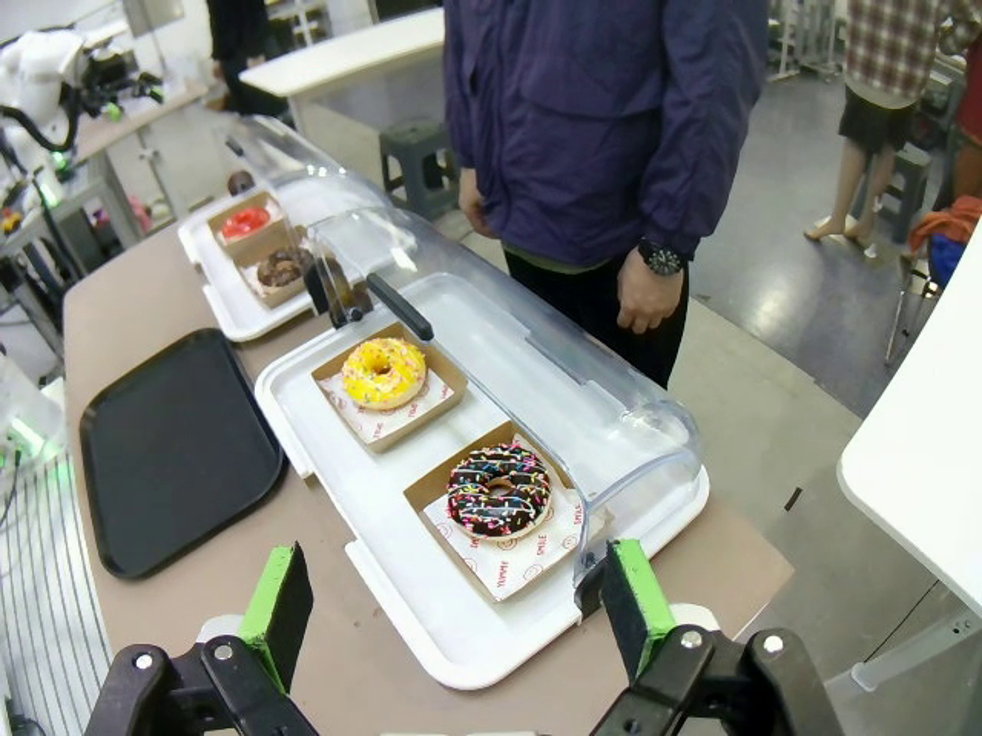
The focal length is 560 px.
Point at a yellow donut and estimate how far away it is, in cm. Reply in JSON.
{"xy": [384, 371], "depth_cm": 62.8}
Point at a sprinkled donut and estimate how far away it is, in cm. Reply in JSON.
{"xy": [499, 494], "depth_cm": 48.4}
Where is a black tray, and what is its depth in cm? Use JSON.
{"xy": [181, 453], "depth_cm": 60.5}
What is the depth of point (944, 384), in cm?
54.4
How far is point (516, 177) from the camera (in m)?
0.715
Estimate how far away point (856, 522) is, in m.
1.264
